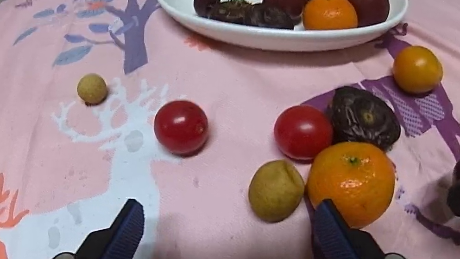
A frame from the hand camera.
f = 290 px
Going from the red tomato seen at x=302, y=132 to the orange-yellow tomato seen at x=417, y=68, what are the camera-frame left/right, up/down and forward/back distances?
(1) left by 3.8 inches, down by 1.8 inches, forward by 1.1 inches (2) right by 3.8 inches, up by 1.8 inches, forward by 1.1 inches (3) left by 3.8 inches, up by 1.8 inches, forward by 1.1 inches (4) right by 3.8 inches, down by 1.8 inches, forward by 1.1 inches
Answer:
(2) right by 3.8 inches, up by 1.8 inches, forward by 1.1 inches
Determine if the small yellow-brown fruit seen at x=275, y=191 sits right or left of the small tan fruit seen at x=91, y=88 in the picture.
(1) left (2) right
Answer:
(2) right
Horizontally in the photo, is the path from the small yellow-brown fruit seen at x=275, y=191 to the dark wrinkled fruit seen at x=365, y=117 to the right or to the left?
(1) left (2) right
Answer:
(2) right
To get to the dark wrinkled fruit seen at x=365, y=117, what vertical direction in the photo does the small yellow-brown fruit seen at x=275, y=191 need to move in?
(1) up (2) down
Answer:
(1) up
